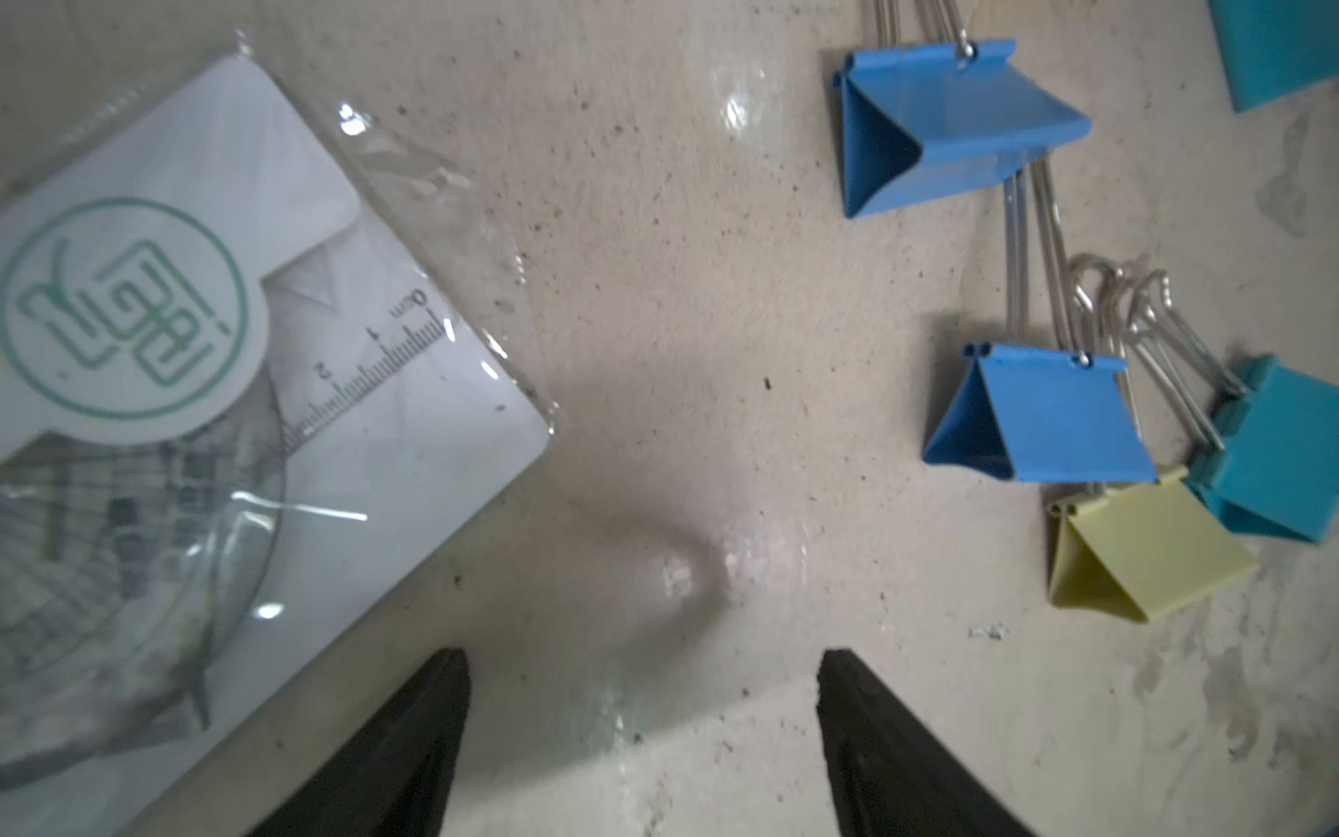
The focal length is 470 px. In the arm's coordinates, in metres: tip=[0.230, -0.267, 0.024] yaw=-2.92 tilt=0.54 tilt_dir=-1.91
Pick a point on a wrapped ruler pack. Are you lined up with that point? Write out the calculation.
Wrapped ruler pack: at (182, 361)
Going straight down, the gripper lands at: (646, 657)
Offset right in the picture ≈ -0.078 m
Offset up in the picture ≈ 0.058 m
Picture right, in the arm's axes = (cos(yaw), sin(yaw)) = (cos(-2.92), sin(-2.92)) = (-0.976, -0.220)
Picture up, in the arm's axes = (-sin(yaw), cos(yaw)) = (0.220, -0.976)
Move = offset right × picture right + offset up × picture up = -0.078 × (-0.976, -0.220) + 0.058 × (0.220, -0.976) = (0.089, -0.039) m
Target = tip + move = (0.230, -0.267) + (0.089, -0.039) = (0.319, -0.306) m
Distance to move = √(0.089² + (-0.039)²) = 0.097 m
Lined up (within 0.02 m)? 0.097 ≥ 0.02, so no
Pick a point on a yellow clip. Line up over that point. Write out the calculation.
Yellow clip: at (1146, 550)
Going straight down, the gripper lands at: (646, 657)
Offset right in the picture ≈ 0.144 m
Offset up in the picture ≈ 0.012 m
Picture right, in the arm's axes = (cos(yaw), sin(yaw)) = (cos(-2.92), sin(-2.92)) = (-0.976, -0.220)
Picture up, in the arm's axes = (-sin(yaw), cos(yaw)) = (0.220, -0.976)
Move = offset right × picture right + offset up × picture up = 0.144 × (-0.976, -0.220) + 0.012 × (0.220, -0.976) = (-0.138, -0.043) m
Target = tip + move = (0.230, -0.267) + (-0.138, -0.043) = (0.092, -0.310) m
Distance to move = √((-0.138)² + (-0.043)²) = 0.145 m
Lined up already (within 0.02 m)? 0.145 ≥ 0.02, so no
